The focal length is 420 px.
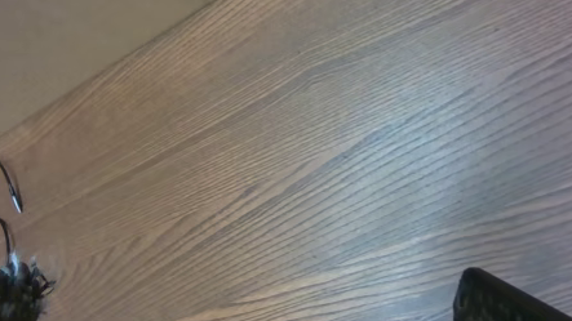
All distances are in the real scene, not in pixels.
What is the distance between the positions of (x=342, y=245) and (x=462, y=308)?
38.6 cm

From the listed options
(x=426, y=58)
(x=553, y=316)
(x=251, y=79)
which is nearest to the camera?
(x=553, y=316)

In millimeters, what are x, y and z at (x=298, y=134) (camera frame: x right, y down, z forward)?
(15, -31, 507)

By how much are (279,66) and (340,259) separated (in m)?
0.242

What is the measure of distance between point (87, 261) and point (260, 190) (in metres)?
0.291

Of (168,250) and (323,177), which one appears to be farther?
(168,250)

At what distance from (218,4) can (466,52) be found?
0.319 meters

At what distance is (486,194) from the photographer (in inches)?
17.16

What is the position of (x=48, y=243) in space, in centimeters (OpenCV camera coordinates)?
(-36.6, 12.8, 62.6)

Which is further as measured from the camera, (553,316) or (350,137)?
(350,137)

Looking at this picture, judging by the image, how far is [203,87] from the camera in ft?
1.828

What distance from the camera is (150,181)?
0.572 meters

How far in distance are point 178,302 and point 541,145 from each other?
1.471ft

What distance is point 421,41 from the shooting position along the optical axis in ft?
1.536

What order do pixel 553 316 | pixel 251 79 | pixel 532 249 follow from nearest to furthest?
1. pixel 553 316
2. pixel 532 249
3. pixel 251 79

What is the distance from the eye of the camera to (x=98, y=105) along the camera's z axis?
61.6 centimetres

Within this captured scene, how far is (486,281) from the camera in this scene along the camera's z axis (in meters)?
0.090

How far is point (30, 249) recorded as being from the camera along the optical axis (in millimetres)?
637

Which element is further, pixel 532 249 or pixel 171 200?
pixel 171 200

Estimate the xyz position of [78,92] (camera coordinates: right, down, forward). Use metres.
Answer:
(-0.329, -0.108, 0.633)

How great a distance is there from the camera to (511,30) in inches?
17.31

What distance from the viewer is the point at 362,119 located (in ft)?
1.585

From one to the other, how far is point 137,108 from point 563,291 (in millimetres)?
539
